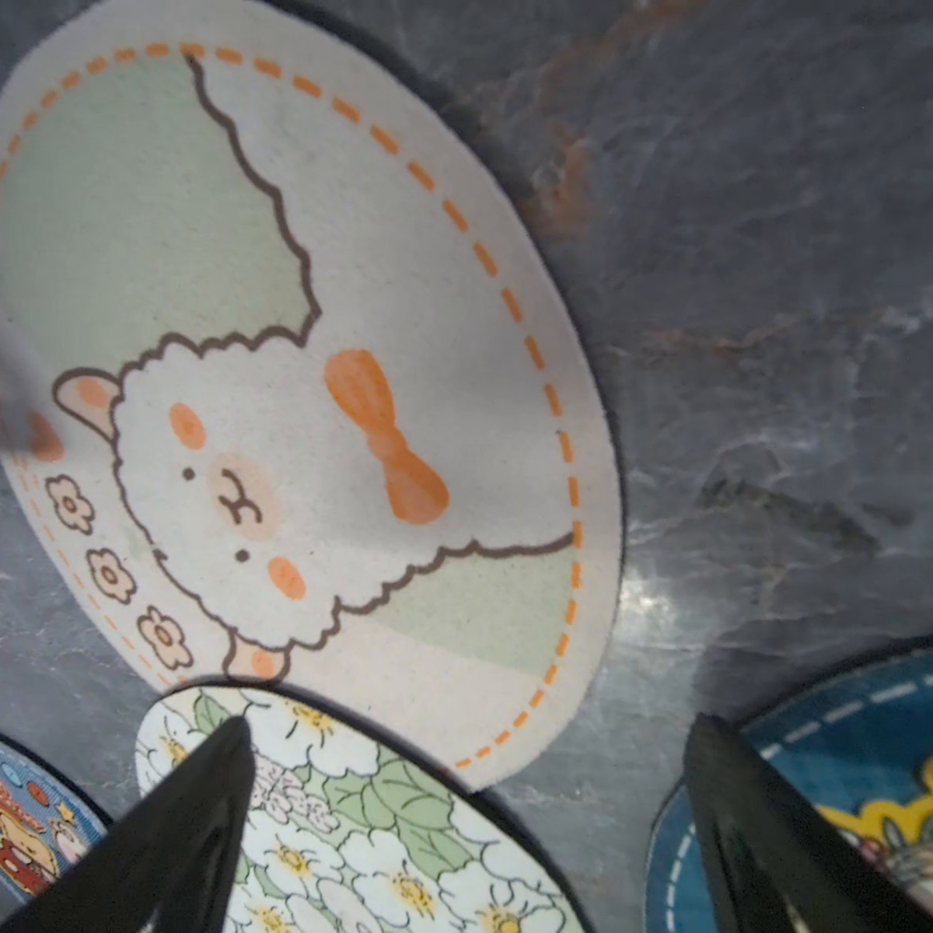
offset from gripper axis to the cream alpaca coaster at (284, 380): 37mm left and 53mm up
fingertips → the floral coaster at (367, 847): 84mm
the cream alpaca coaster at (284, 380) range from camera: 107mm
